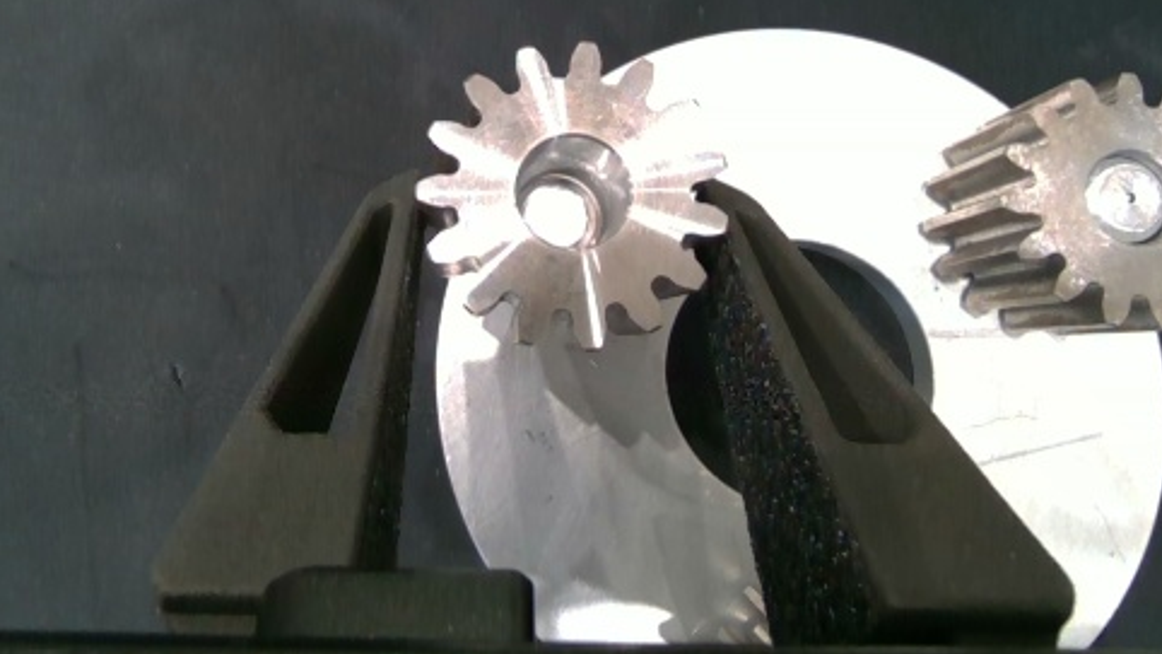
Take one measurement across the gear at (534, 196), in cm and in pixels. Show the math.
True size ~ 3.7 cm
Opposite edges: (418, 196), (693, 196)
Size in pixels = 693 - 418 = 275 px
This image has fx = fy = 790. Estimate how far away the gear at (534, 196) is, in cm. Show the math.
Distance from the camera = focal length * true size / size in pixels = 790 * 3.7 / 275 = 10.6 cm
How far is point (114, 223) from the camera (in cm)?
16.5
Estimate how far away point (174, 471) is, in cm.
15.6
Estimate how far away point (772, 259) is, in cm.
10.0
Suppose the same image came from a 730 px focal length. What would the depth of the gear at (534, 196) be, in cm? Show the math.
Distance from the camera = focal length * true size / size in pixels = 730 * 3.7 / 275 = 9.8 cm
